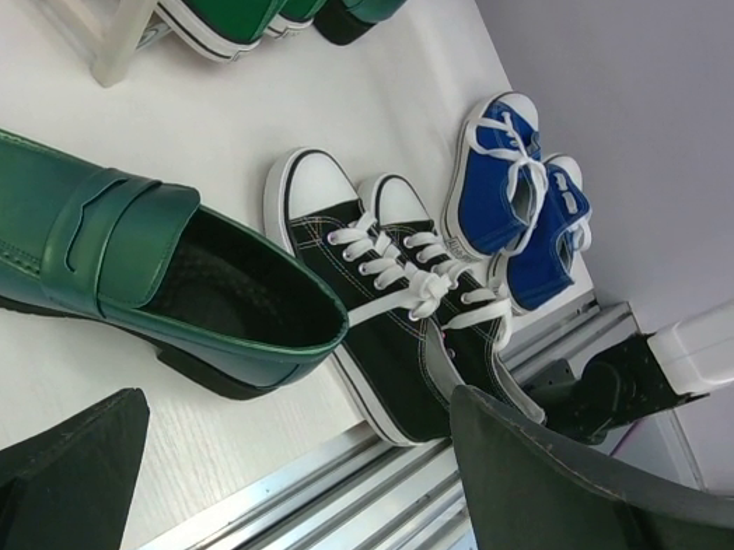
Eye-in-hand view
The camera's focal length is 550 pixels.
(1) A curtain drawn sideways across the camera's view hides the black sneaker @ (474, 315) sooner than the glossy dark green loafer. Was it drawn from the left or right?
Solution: Right.
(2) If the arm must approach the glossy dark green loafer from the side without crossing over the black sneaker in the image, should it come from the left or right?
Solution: Left.
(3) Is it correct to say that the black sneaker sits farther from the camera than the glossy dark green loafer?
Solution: Yes.
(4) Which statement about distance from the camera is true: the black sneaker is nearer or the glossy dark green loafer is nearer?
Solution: The glossy dark green loafer is nearer.
